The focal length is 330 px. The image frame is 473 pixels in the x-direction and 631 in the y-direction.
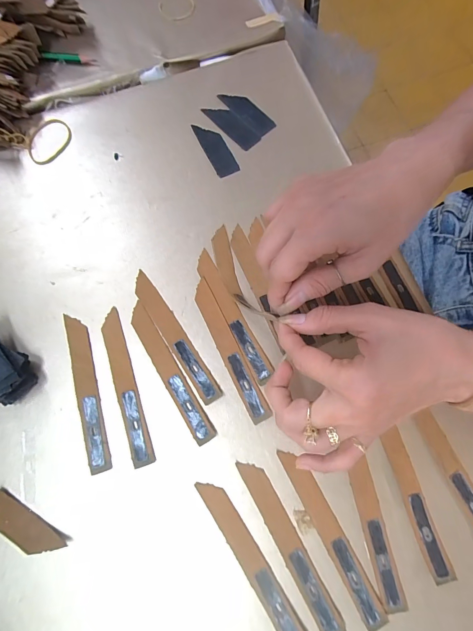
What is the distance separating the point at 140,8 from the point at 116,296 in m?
0.32

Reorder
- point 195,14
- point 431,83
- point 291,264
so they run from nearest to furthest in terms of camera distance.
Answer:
point 291,264 < point 195,14 < point 431,83

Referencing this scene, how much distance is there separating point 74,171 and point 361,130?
1.14 metres

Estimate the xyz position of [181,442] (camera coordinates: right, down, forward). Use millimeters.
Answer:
(-43, 98, 254)

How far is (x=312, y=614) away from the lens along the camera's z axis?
0.739ft

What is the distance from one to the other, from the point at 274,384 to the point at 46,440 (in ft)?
0.60

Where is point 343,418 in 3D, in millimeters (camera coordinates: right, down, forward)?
(63, 61, 192)

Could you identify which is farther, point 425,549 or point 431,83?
point 431,83

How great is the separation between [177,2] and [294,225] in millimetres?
347

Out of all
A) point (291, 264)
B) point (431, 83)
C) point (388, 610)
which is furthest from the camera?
point (431, 83)

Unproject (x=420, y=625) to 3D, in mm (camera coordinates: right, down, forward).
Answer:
(126, 213, 224)

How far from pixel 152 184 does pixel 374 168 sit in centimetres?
20.1

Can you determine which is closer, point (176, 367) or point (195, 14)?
point (176, 367)

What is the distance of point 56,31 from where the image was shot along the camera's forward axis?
34.3 centimetres

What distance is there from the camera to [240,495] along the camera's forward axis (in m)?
0.25

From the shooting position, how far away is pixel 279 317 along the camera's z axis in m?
0.23

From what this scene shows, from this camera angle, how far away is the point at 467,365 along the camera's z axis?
19.0 centimetres

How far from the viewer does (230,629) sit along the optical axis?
0.22 m

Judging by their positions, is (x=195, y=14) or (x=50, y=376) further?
(x=195, y=14)

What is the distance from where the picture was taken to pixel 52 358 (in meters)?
0.27

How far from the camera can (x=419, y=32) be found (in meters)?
1.36

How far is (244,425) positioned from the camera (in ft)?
0.85

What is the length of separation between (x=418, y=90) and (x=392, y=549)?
5.154 feet
